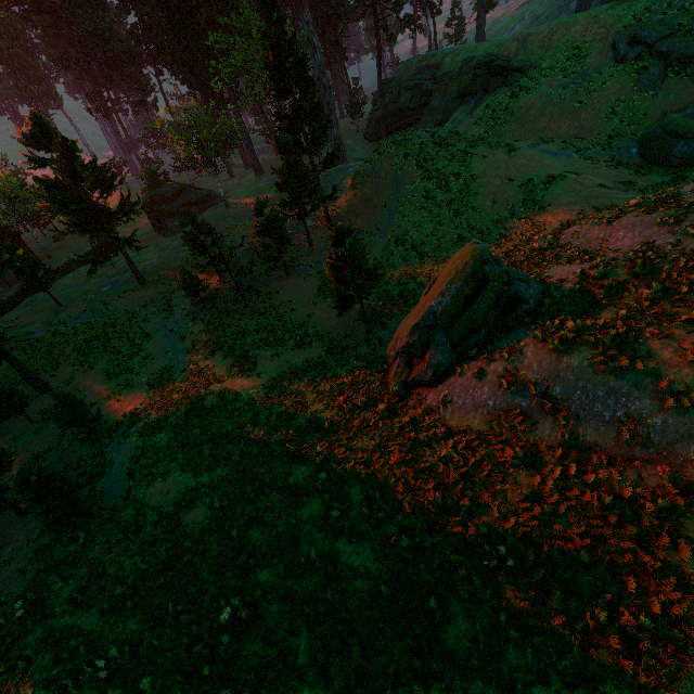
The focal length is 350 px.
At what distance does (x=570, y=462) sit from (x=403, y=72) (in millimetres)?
54023

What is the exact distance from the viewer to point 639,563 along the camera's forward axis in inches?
261

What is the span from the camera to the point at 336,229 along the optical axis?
1689cm

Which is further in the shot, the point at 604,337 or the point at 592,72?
the point at 592,72

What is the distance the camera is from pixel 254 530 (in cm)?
1095

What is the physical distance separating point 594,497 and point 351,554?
5.96 metres

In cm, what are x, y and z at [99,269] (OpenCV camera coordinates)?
(-2760, -864, 3866)

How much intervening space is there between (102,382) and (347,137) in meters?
52.7

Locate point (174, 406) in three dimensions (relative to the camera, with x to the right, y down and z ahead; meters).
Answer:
(-9.49, 3.24, 19.05)

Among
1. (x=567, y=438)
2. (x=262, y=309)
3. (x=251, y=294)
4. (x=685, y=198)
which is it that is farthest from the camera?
(x=251, y=294)

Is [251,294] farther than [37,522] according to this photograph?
Yes

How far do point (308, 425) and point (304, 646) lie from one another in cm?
689

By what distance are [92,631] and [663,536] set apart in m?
14.7

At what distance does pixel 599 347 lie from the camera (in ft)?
29.6

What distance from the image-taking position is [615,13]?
83.9 ft

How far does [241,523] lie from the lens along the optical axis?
11258mm

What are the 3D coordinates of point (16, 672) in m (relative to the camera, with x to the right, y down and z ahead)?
(-9.47, 9.35, 9.95)

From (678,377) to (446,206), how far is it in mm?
19204

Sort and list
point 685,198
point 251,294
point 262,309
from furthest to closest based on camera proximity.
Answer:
point 251,294 > point 262,309 > point 685,198

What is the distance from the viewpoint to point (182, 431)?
1647cm

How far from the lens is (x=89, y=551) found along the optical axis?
1278 centimetres

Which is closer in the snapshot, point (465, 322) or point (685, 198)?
point (465, 322)

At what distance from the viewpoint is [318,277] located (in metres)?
26.7
